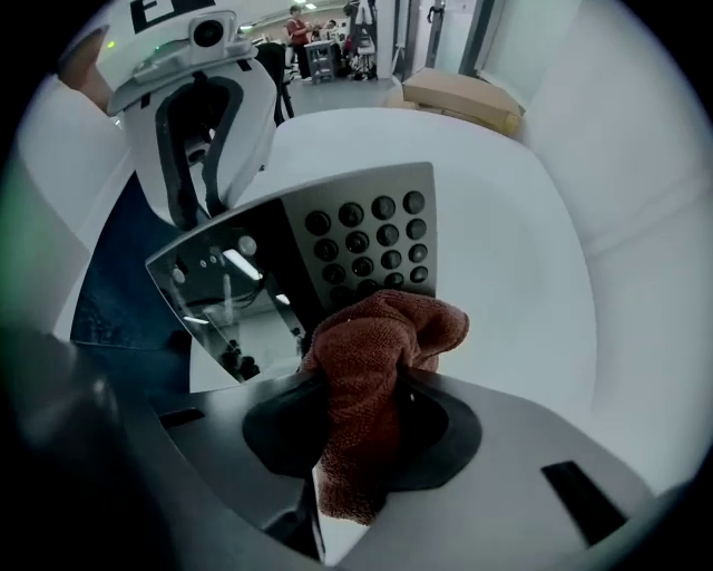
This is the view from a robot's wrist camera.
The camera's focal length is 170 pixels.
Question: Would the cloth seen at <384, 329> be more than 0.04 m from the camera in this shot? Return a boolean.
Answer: true

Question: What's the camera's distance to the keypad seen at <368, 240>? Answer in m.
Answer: 0.078 m

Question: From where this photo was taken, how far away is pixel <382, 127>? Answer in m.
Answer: 0.238 m

